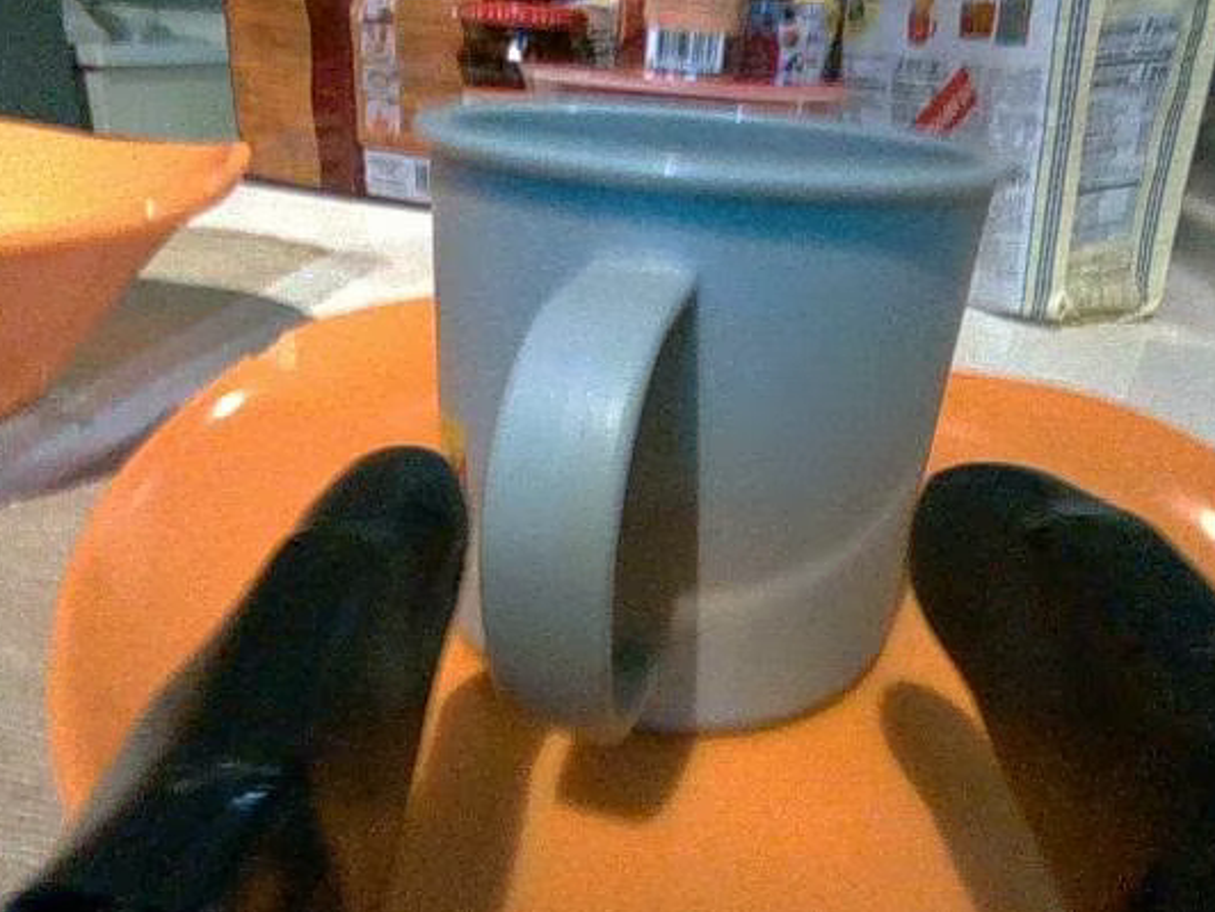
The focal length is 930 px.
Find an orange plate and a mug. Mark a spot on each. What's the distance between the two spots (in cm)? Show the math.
Orange plate: pixel (843, 842), depth ≈ 10.9 cm
Mug: pixel (702, 305), depth ≈ 9.8 cm
Gap in the image plane ≈ 6.4 cm
Depth gap = 10.9 − 9.8 = 1.1 cm
Distance = √(gap in the image plane² + depth gap²) = √(6.4² + 1.1²) = 6.5 cm
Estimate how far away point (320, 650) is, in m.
0.067
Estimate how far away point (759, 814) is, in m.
0.114
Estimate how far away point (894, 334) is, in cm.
11.0
